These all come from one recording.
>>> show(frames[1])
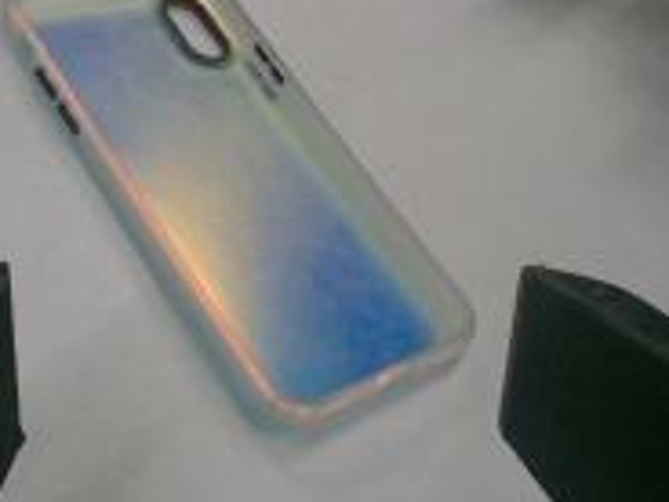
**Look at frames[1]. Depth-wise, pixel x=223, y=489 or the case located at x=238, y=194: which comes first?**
Pixel x=223, y=489

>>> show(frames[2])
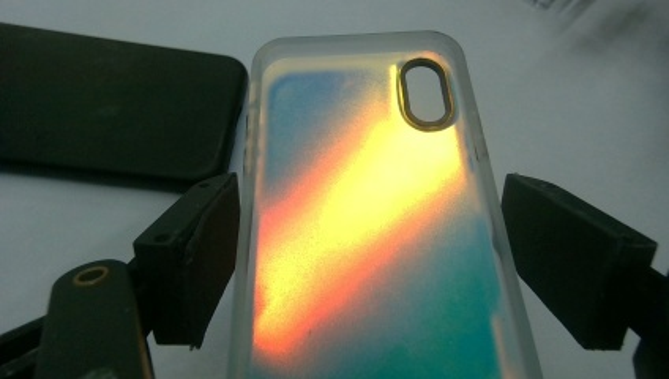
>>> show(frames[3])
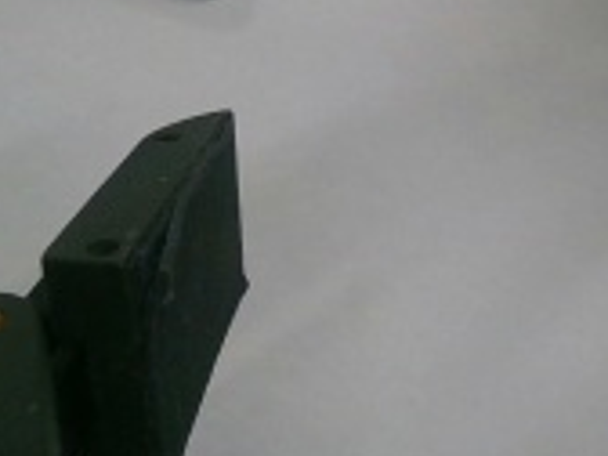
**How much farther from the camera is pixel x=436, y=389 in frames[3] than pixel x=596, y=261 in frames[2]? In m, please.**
0.104 m

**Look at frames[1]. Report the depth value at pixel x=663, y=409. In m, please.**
About 0.084 m

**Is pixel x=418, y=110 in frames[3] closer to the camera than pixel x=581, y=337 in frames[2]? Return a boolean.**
False

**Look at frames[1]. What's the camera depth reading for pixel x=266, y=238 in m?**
About 0.214 m

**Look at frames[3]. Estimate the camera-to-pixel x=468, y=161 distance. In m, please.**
About 0.202 m

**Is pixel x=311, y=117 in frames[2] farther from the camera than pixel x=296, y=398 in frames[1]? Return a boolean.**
False

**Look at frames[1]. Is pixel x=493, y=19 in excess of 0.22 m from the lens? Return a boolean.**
True

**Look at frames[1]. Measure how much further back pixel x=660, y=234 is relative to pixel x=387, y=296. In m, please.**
About 0.082 m

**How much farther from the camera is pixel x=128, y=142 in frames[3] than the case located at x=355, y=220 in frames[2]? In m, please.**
0.087 m

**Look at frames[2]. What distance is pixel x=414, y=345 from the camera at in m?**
About 0.076 m

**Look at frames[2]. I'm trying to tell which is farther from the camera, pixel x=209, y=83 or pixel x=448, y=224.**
Pixel x=209, y=83

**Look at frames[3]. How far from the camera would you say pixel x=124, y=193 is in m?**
About 0.084 m

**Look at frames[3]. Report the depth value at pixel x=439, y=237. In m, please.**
About 0.190 m

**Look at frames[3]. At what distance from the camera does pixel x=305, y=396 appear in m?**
About 0.164 m

